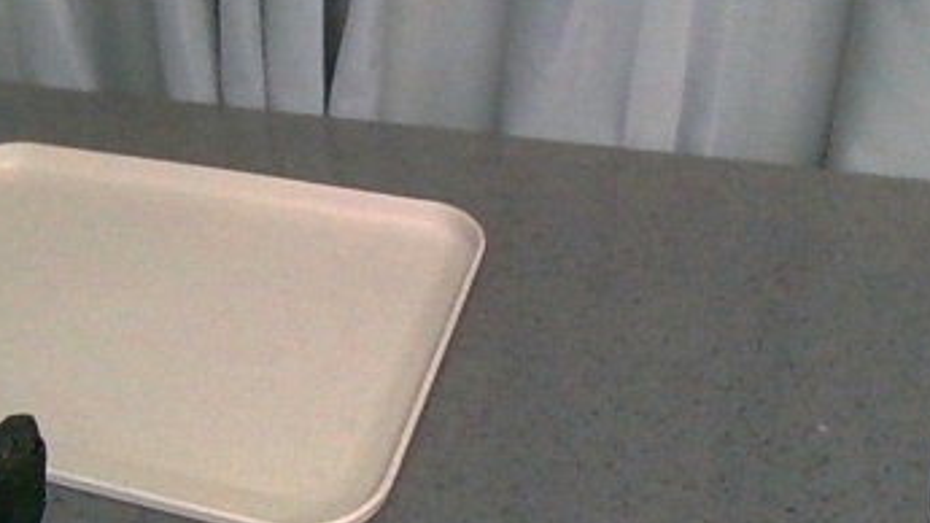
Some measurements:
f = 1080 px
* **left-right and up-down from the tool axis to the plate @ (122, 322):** left by 14.2 centimetres and down by 23.0 centimetres
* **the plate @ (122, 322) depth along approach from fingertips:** 33.8 centimetres
